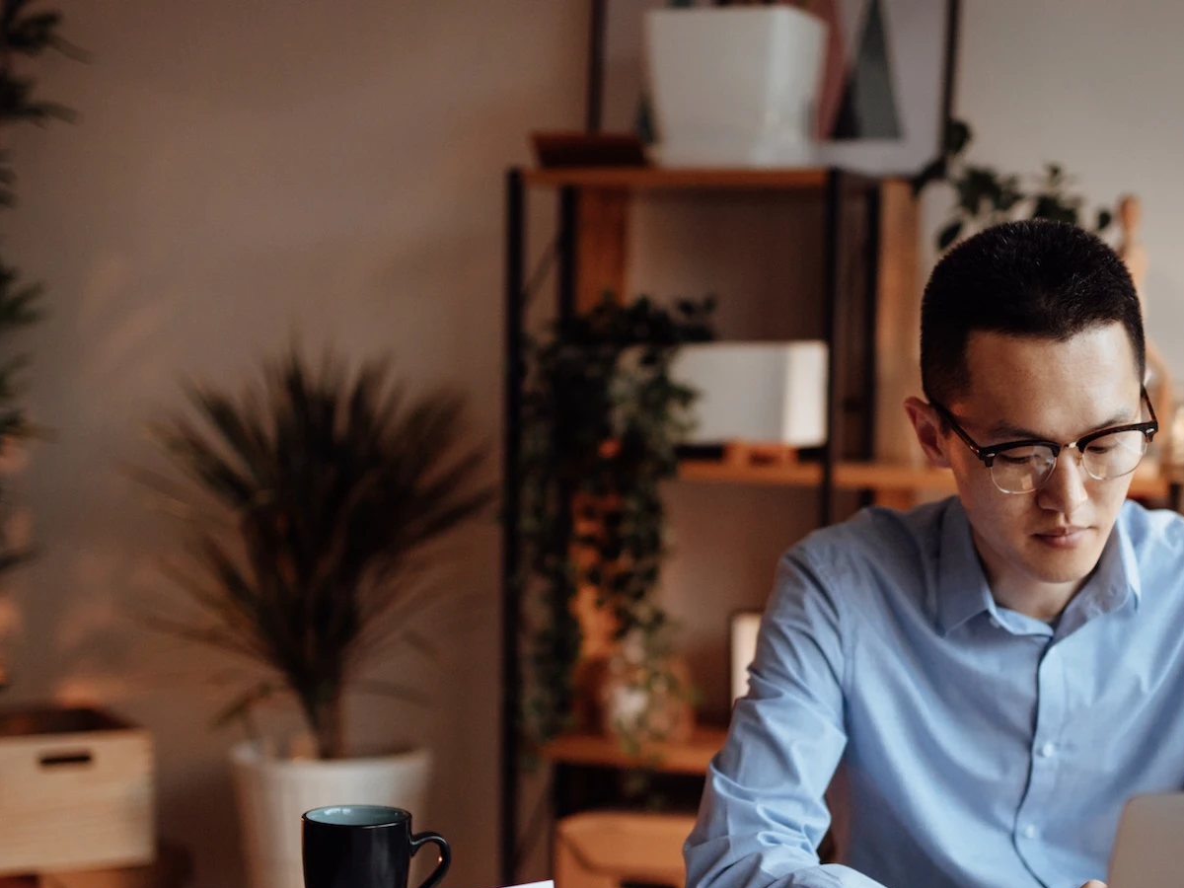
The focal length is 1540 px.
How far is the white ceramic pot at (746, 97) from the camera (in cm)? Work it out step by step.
Edge pixels: (647, 79), (822, 79)
Physical size ≈ 31.6 cm
Size in pixels = 822 - 647 = 175 px
Distance = focal length * physical size / size in pixels = 1540 * 31.6 / 175 = 278.1 cm
